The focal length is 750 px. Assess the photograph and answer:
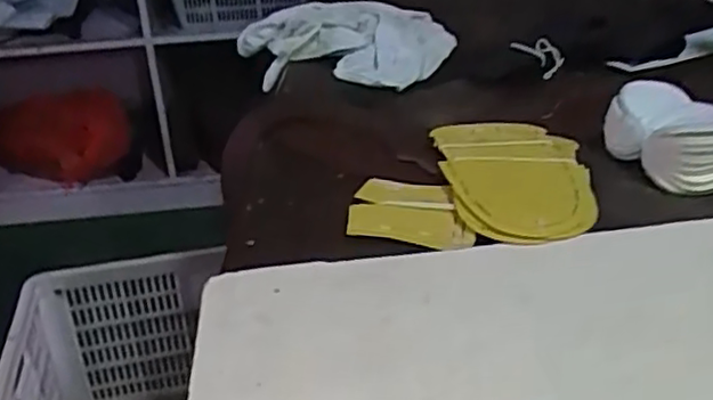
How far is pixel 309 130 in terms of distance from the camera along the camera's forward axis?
669 millimetres

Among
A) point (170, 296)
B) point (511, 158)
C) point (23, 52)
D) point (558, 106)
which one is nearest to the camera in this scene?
point (511, 158)

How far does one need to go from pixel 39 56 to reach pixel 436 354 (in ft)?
6.587

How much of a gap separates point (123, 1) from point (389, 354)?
216.5 cm

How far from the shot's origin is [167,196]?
7.223 ft

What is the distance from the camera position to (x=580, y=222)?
1.626 feet

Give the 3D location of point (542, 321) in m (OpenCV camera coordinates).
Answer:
(0.097, 0.064, 0.393)

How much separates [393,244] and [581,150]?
21.0 centimetres

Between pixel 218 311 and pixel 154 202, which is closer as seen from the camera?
pixel 218 311

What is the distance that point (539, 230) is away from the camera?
1.566 feet

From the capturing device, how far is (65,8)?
2.265 metres

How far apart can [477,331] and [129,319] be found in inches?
44.53

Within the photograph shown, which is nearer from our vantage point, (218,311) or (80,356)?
(218,311)

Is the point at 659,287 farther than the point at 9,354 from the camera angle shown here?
No

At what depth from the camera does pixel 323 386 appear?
0.370 metres

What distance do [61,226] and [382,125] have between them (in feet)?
5.935

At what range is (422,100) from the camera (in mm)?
739

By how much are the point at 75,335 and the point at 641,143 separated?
1.134 m

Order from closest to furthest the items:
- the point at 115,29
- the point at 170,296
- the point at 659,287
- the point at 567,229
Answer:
the point at 659,287, the point at 567,229, the point at 170,296, the point at 115,29

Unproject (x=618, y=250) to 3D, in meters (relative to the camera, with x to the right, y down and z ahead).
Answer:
(0.161, 0.031, 0.462)

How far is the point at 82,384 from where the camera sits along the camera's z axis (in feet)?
4.692

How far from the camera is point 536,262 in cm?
45.3

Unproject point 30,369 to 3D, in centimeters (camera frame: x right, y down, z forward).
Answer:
(-53.8, 28.1, 124.3)
